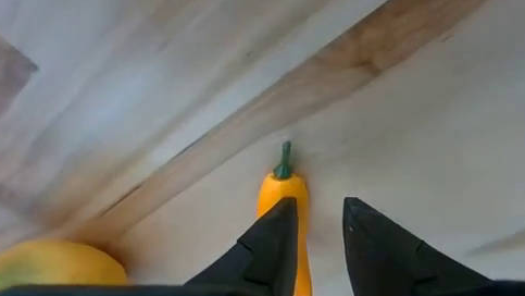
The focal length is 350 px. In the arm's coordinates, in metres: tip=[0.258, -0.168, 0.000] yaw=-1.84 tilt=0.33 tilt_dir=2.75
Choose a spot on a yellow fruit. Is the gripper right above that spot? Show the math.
Yellow fruit: pixel (39, 261)
Spot straight below the gripper: (322, 175)
Error right in the picture ≈ -0.100 m
Error up in the picture ≈ -0.022 m
Picture right, in the arm's axes = (cos(yaw), sin(yaw)) = (cos(-1.84), sin(-1.84)) = (-0.266, -0.964)
Picture up, in the arm's axes = (-sin(yaw), cos(yaw)) = (0.964, -0.266)
Move = error right · picture right + error up · picture up = -0.100 · (-0.266, -0.964) + (-0.022) · (0.964, -0.266) = (0.005, 0.102) m
Target = tip + move = (0.258, -0.168) + (0.005, 0.102) = (0.263, -0.066) m
Length of the move = √(0.005² + 0.102²) = 0.102 m
Lined up (within 0.02 m)? 0.102 ≥ 0.02, so no
